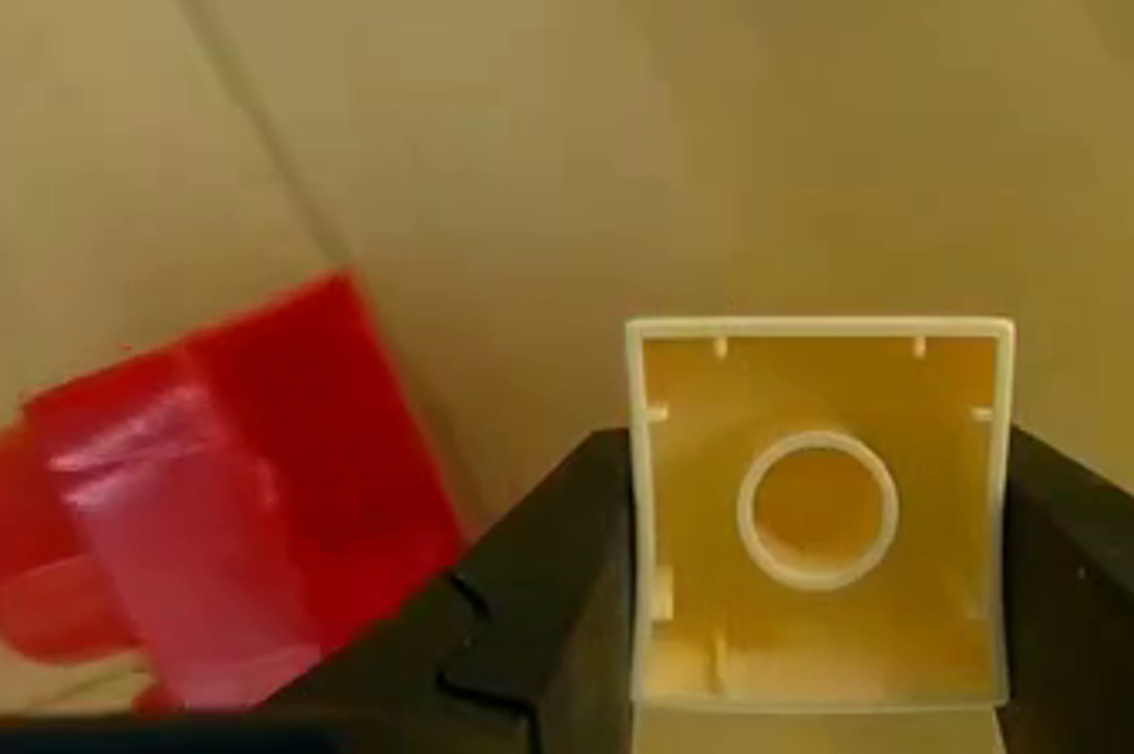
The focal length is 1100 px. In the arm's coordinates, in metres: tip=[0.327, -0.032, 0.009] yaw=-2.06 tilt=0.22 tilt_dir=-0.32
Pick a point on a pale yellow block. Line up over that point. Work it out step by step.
Pale yellow block: pixel (822, 513)
Going straight down, the gripper lands at: (825, 495)
Gap right in the picture ≈ -0.001 m
Gap up in the picture ≈ 0.002 m
Picture right, in the arm's axes = (cos(yaw), sin(yaw)) = (cos(-2.06), sin(-2.06)) = (-0.470, -0.883)
Picture up, in the arm's axes = (-sin(yaw), cos(yaw)) = (0.883, -0.470)
Move = gap right × picture right + gap up × picture up = -0.001 × (-0.470, -0.883) + 0.002 × (0.883, -0.470) = (0.002, 0.000) m
New position = tip + move = (0.327, -0.032) + (0.002, 0.000) = (0.329, -0.032) m
Length of the move = √(0.002² + 0.000²) = 0.002 m
Lined up already (within 0.02 m)? 0.002 < 0.02, so yes
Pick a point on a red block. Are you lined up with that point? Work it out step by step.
Red block: pixel (203, 503)
Going straight down, the gripper lands at: (825, 495)
Gap right in the picture ≈ -0.061 m
Gap up in the picture ≈ -0.001 m
Picture right, in the arm's axes = (cos(yaw), sin(yaw)) = (cos(-2.06), sin(-2.06)) = (-0.470, -0.883)
Picture up, in the arm's axes = (-sin(yaw), cos(yaw)) = (0.883, -0.470)
Move = gap right × picture right + gap up × picture up = -0.061 × (-0.470, -0.883) + (-0.001) × (0.883, -0.470) = (0.028, 0.054) m
New position = tip + move = (0.327, -0.032) + (0.028, 0.054) = (0.355, 0.022) m
Length of the move = √(0.028² + 0.054²) = 0.061 m
Lined up (within 0.02 m)? 0.061 ≥ 0.02, so no
